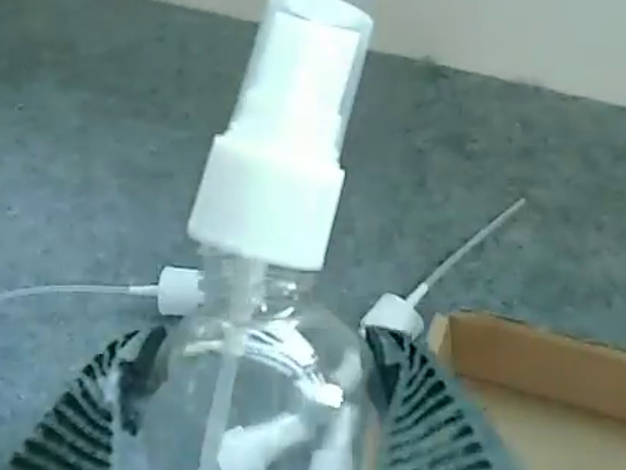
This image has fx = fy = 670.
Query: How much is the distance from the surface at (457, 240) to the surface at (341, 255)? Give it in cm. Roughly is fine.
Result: 6 cm
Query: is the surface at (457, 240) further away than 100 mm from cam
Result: yes
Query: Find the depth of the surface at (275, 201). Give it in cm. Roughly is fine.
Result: Maybe 10 cm.
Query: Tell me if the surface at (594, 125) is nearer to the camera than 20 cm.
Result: no
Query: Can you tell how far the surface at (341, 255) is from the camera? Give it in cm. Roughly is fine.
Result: Maybe 33 cm.
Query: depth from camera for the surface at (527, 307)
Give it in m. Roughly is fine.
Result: Estimated at 0.30 m.
